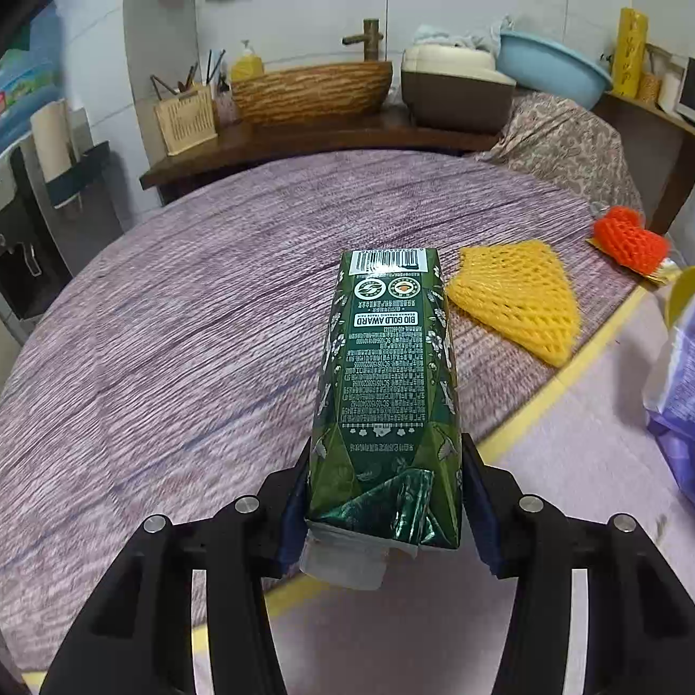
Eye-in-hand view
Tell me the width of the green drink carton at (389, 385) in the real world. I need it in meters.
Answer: Approximately 0.045 meters.
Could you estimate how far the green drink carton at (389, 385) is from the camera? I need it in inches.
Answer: Depth: 4.0 inches.
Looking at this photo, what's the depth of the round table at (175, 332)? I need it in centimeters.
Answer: Its depth is about 19.0 centimeters.
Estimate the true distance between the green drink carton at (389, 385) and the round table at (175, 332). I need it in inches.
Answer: Best guess: 6.9 inches.
